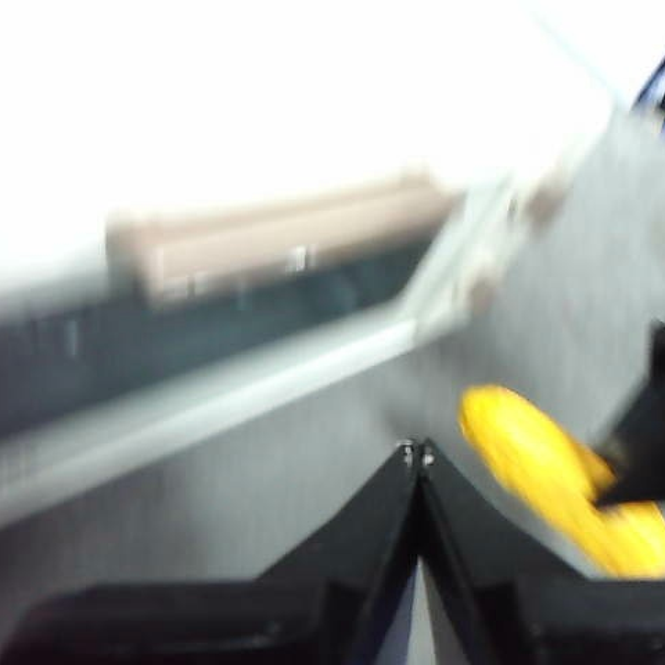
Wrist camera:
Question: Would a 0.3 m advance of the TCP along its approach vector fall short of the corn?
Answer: Nope.

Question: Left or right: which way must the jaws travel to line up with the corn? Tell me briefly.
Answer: The answer is right.

